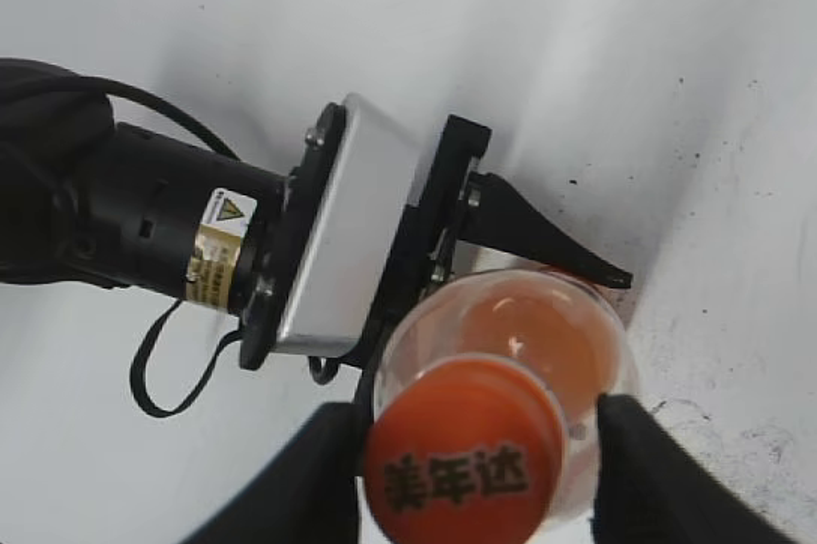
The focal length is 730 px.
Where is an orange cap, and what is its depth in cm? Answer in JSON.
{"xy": [466, 451], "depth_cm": 11.1}
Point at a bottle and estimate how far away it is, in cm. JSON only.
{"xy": [496, 370], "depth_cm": 11.7}
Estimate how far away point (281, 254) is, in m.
0.206
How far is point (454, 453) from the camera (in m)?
0.111
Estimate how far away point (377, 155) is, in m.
0.201
